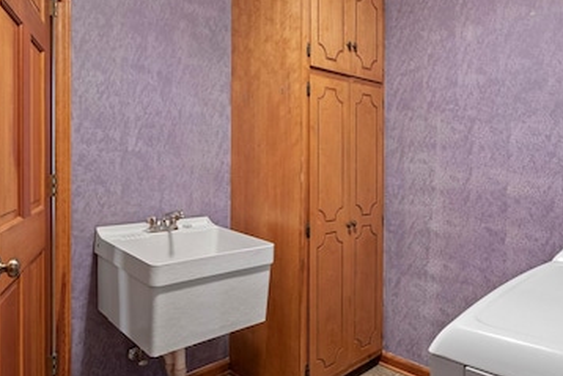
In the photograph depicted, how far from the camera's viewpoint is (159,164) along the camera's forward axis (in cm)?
212

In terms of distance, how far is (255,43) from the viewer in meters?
2.21

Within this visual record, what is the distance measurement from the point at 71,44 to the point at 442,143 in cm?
188

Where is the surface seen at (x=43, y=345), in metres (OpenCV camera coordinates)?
(-0.97, 0.63, 1.72)

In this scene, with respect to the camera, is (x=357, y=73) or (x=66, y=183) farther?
(x=357, y=73)

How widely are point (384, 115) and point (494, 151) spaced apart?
658mm

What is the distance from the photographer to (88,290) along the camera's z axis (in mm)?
1940

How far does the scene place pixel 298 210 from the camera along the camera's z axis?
6.75 feet

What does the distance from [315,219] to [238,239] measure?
414 mm

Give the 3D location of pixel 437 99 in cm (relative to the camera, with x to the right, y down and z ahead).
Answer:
(85, -48, 224)

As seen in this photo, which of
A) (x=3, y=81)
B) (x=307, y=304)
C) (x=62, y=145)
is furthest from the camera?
(x=307, y=304)

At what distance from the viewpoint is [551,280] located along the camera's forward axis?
0.95 metres

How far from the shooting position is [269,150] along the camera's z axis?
2.18 meters

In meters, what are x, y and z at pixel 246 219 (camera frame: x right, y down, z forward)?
(-0.20, 0.17, 2.35)

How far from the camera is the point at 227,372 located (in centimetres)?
247

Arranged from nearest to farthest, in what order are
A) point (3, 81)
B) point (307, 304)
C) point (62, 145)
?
point (3, 81) → point (62, 145) → point (307, 304)

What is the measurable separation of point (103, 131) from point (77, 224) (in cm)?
43

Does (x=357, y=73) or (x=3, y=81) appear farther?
(x=357, y=73)

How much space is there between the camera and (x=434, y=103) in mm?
2252

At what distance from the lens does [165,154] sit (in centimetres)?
214

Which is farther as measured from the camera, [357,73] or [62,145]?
[357,73]

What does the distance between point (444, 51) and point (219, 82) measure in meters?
1.24

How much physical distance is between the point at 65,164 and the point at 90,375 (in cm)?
97
